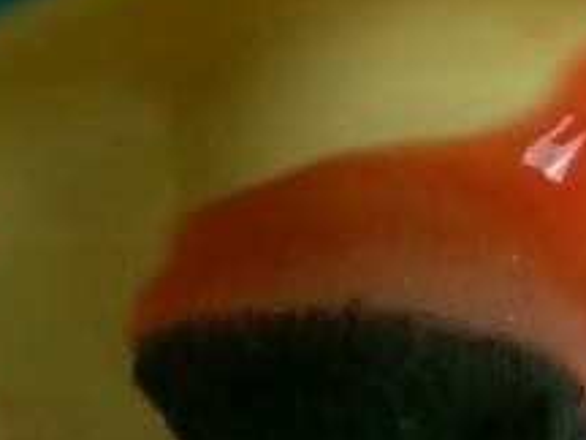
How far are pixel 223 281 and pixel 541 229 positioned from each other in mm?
32

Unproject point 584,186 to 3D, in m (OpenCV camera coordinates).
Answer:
(0.030, -0.003, 0.087)

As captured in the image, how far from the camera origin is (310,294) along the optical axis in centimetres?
8.7

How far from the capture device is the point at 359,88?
0.272 ft

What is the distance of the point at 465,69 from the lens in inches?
3.24

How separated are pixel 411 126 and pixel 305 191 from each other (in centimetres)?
1.2

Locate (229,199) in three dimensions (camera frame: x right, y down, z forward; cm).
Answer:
(-0.6, -0.2, 8.7)

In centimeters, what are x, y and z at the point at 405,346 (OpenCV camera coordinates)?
(1.1, 1.2, 8.6)

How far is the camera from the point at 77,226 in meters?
0.09

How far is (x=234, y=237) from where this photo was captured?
88mm

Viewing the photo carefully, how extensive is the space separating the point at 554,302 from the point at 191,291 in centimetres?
3.7

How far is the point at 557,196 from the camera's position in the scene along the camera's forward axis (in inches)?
3.45

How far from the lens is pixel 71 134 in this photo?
8.2 cm

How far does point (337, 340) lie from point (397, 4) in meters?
0.03

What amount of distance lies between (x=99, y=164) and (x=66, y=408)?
0.03 m

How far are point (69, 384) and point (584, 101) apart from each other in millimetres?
59

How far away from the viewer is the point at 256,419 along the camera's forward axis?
89 mm

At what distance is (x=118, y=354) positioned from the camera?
90 mm
